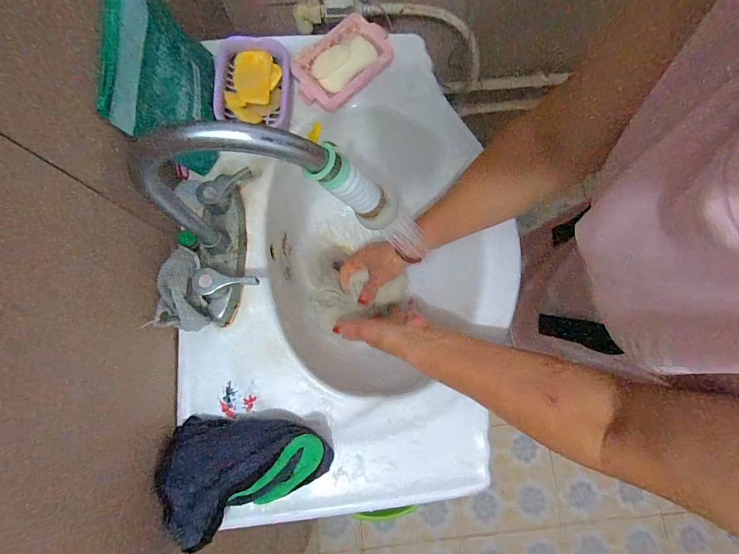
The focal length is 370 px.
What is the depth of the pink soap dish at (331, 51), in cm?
50.4
